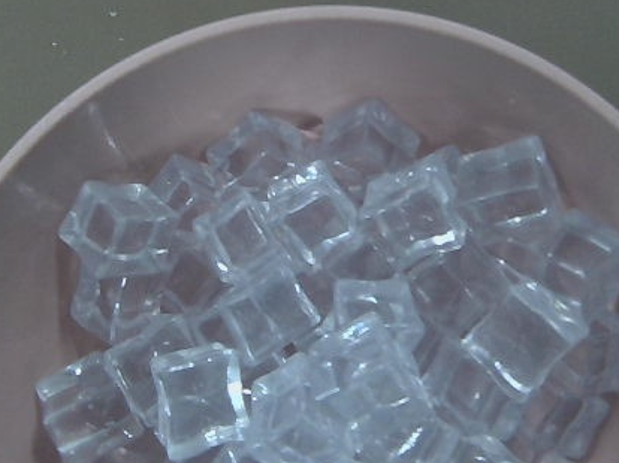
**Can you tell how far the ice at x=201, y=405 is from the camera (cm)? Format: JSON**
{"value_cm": 18.7}

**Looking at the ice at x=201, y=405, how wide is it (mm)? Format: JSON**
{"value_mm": 23}

